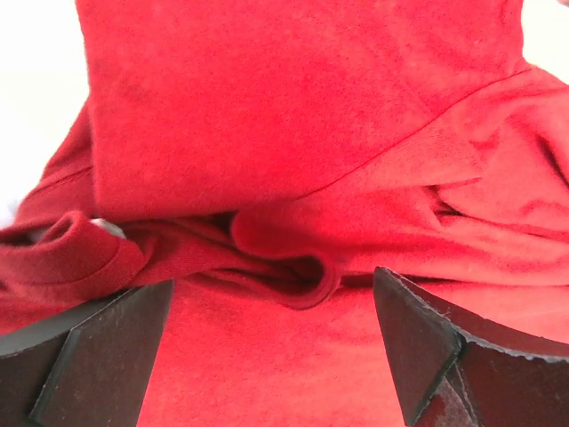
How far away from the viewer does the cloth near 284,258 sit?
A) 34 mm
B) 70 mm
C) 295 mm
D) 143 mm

D) 143 mm

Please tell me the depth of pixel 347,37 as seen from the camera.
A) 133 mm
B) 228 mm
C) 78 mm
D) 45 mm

A) 133 mm

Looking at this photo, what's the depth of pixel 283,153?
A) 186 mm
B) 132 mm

B) 132 mm

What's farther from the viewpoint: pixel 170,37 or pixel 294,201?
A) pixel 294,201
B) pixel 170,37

A) pixel 294,201

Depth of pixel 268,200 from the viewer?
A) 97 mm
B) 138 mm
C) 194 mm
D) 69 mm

B) 138 mm

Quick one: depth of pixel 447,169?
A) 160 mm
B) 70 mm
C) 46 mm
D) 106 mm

A) 160 mm

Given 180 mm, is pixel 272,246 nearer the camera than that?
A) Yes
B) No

A) Yes

